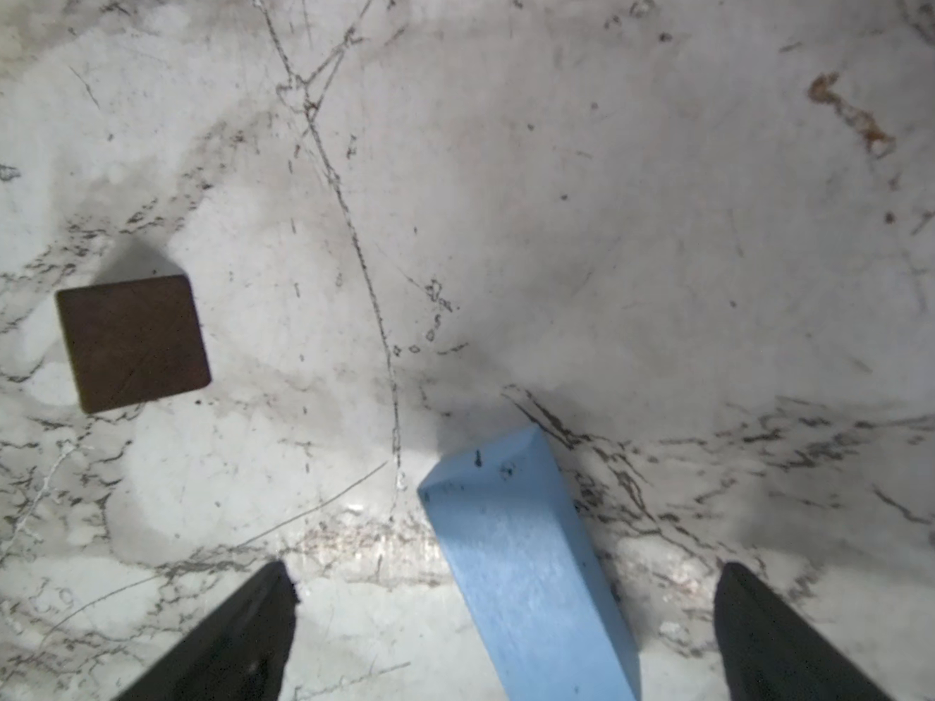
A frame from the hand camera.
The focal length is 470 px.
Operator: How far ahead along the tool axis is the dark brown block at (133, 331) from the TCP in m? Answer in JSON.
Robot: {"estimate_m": 0.047}
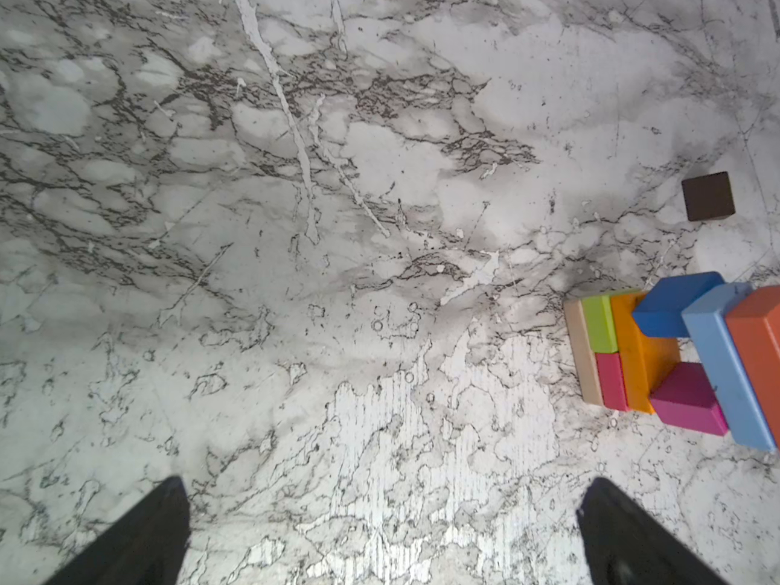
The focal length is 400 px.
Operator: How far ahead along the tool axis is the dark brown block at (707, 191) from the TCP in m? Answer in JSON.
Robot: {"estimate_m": 0.222}
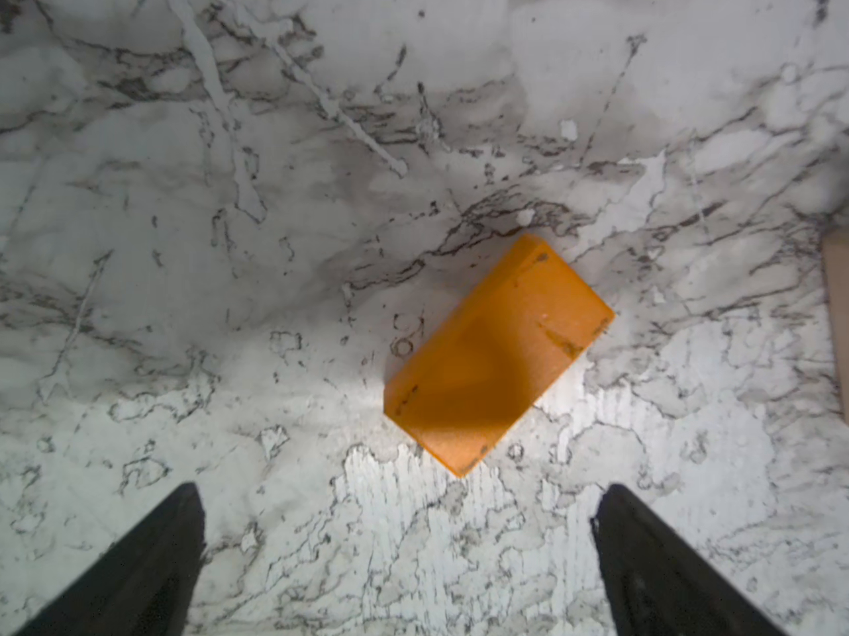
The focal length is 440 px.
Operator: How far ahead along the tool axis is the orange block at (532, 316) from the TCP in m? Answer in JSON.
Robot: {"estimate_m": 0.032}
